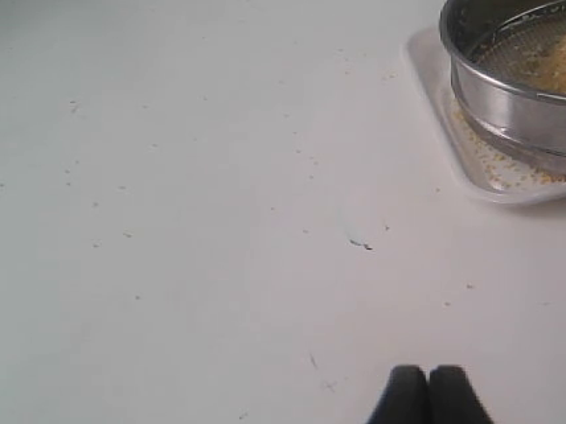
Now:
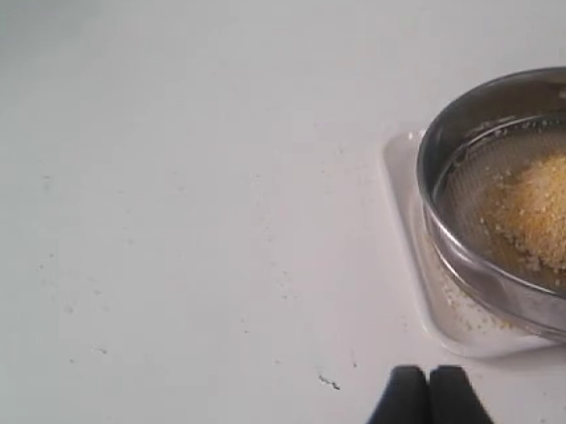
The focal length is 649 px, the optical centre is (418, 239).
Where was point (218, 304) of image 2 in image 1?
[242, 187]
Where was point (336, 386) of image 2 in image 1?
[368, 247]
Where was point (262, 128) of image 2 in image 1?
[282, 44]
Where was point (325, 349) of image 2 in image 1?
[355, 216]
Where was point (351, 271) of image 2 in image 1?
[378, 150]
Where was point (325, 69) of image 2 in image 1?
out of view
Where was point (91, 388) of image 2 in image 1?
[114, 265]
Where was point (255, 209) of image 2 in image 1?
[278, 108]
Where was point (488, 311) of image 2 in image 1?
[526, 162]
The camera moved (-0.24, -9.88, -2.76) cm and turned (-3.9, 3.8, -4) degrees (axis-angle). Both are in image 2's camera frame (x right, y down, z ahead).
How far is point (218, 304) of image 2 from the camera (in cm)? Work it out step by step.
Match in image 1: (242, 187)
Lens distortion: small
Without the rotation = (242, 187) rotated by (3.9, -3.8, 4) degrees = (199, 127)
Disparity in y = 127 - 304 = -177 px
Pixels from centre = 127 - 239 = -112 px
Depth = (focal length * move down - pixels from centre * move ahead) / disparity = (649 * (-9.88) - (-112) * (-2.76)) / (-177) = (-6412.12 - 309.12) / (-177) = -6721.24 / (-177) = 38.0 cm
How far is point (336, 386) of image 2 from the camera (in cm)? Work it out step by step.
Match in image 1: (368, 247)
Lens distortion: small
Without the rotation = (368, 247) rotated by (3.9, -3.8, 4) degrees = (325, 198)
Disparity in y = 198 - 386 = -188 px
Pixels from centre = 198 - 239 = -41 px
Depth = (focal length * move down - pixels from centre * move ahead) / disparity = (649 * (-9.88) - (-41) * (-2.76)) / (-188) = (-6412.12 - 113.16) / (-188) = -6525.28 / (-188) = 34.7 cm
